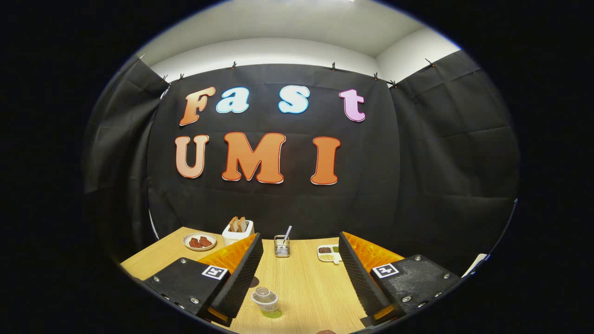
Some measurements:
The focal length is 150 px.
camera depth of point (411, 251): 24.8 inches
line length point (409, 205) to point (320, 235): 23.0 inches
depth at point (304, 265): 20.4 inches
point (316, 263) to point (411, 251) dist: 25.3 inches
